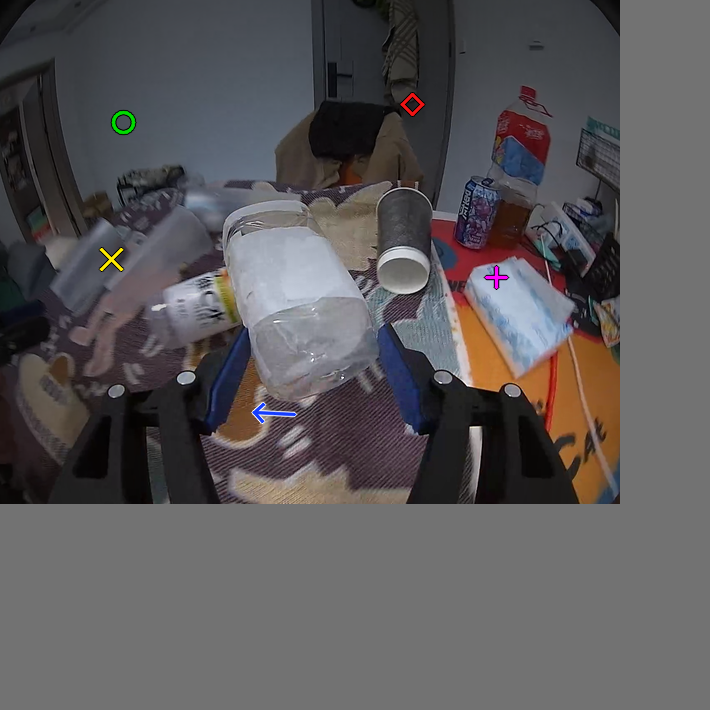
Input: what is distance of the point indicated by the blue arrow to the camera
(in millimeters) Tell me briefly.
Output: That's 186 millimeters.
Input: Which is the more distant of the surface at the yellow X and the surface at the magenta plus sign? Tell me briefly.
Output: That's the surface at the yellow X.
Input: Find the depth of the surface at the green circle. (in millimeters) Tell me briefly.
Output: Roughly 1507 millimeters from the viewpoint.
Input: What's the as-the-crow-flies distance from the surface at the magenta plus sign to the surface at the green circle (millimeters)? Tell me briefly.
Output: It's about 2465 millimeters.
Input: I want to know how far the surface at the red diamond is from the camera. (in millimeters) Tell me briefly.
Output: Roughly 1320 millimeters from the viewpoint.
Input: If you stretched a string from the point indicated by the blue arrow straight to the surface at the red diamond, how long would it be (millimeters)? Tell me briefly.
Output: Roughly 1707 millimeters.
